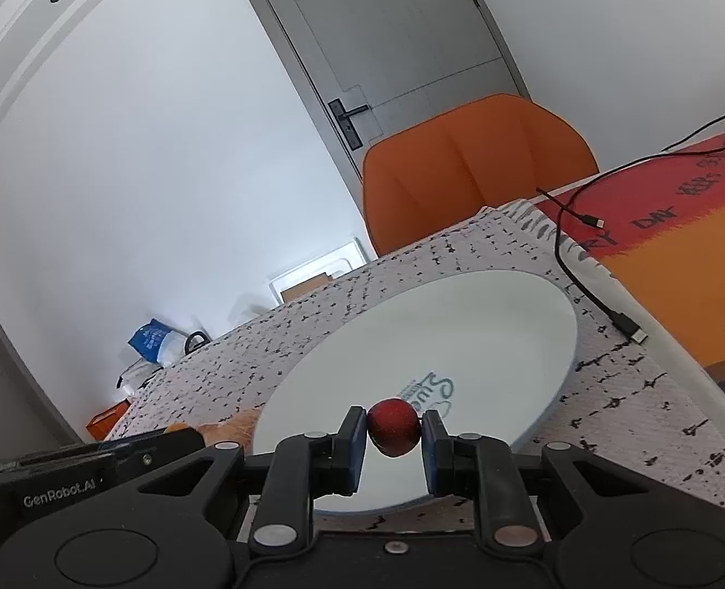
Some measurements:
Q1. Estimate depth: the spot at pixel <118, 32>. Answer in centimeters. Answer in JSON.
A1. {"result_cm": 146.9}

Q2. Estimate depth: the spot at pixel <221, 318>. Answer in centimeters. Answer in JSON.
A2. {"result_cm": 201.6}

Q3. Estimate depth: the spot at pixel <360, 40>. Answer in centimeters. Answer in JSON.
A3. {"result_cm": 148.3}

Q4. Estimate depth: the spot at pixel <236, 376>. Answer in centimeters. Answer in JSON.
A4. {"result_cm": 44.1}

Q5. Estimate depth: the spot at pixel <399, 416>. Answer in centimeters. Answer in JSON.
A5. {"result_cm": 12.3}

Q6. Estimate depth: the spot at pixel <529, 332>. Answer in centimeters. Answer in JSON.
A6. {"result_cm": 22.9}

